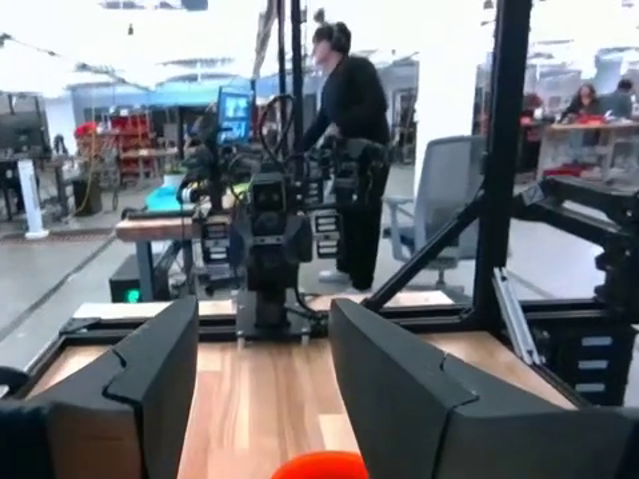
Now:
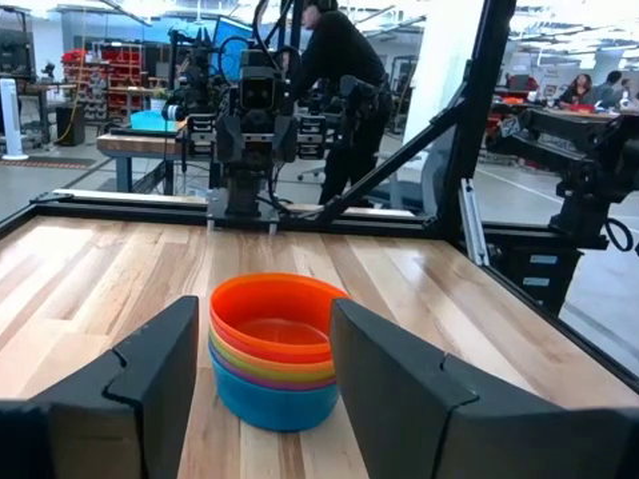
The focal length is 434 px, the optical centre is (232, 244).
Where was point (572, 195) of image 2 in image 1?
[614, 270]
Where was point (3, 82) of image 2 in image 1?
[21, 165]
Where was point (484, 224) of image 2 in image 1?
[526, 309]
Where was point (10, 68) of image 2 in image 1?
[26, 150]
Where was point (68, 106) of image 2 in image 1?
[84, 179]
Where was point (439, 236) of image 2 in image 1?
[479, 327]
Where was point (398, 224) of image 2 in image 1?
[434, 319]
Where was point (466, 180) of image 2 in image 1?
[499, 269]
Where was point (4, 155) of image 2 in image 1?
[26, 233]
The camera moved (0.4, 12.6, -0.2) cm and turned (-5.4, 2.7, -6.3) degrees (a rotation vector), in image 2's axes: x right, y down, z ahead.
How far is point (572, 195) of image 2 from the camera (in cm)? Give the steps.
Same point in image 1: (614, 270)
Lens distortion: small
Without the rotation = (614, 270) rotated by (5.4, -2.7, 6.3) degrees = (575, 268)
Shift in y = 268 - 195 = 73 px
Pixels from centre = 268 - 244 = 24 px
Depth = (focal length × move down - pixels from centre × move ahead) / shift = (434 × 12.6 - 24 × (-0.2)) / 73 = (5468.4 - (-4.8)) / 73 = 5473.2 / 73 = 75.0 cm
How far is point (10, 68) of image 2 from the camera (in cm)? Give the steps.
Same point in image 1: (26, 150)
Lens distortion: small
Without the rotation = (26, 150) rotated by (5.4, -2.7, 6.3) degrees = (9, 79)
Shift in y = 79 - 68 = 11 px
Pixels from centre = 79 - 244 = -165 px
Depth = (focal length × move down - pixels from centre × move ahead) / shift = (434 × 12.6 - (-165) × (-0.2)) / 11 = (5468.4 - 33) / 11 = 5435.4 / 11 = 494.1 cm
